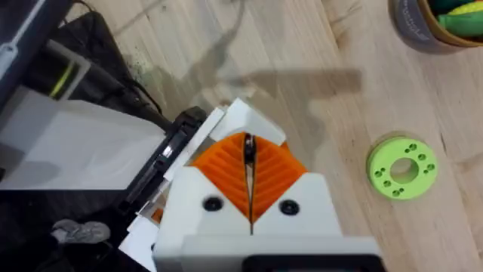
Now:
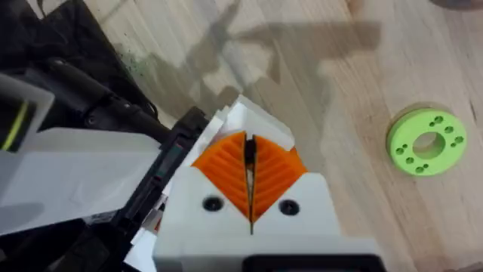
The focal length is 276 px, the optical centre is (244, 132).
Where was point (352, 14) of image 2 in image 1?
[340, 50]
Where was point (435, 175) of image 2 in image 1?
[410, 200]
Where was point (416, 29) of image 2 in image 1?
[393, 66]
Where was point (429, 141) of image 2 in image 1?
[405, 167]
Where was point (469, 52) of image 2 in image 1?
[438, 90]
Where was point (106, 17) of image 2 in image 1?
[120, 30]
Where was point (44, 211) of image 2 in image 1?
[60, 175]
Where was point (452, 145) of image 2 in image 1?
[425, 171]
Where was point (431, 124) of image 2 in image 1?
[406, 150]
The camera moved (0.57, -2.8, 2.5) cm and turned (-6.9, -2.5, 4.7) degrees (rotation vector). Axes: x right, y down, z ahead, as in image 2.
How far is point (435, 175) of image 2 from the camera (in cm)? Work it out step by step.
Match in image 1: (410, 200)
Lens distortion: small
Corrected for the turn = (410, 200) rotated by (6.9, 2.5, -4.7) degrees = (427, 153)
Parallax in y = 153 - 175 = -22 px
Pixels from centre = 153 - 132 = 21 px
Depth = (focal length × move down - pixels from centre × move ahead) / parallax = (276 × (-2.8) - 21 × 2.5) / (-22) = (-772.8 - 52.5) / (-22) = -825.3 / (-22) = 37.5 cm
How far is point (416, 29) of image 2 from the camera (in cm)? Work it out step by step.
Match in image 1: (393, 66)
Lens distortion: small
Corrected for the turn = (393, 66) rotated by (6.9, 2.5, -4.7) degrees = (408, 14)
Parallax in y = 14 - 29 = -15 px
Pixels from centre = 14 - 132 = -118 px
Depth = (focal length × move down - pixels from centre × move ahead) / parallax = (276 × (-2.8) - (-118) × 2.5) / (-15) = (-772.8 - (-295)) / (-15) = -477.8 / (-15) = 31.9 cm
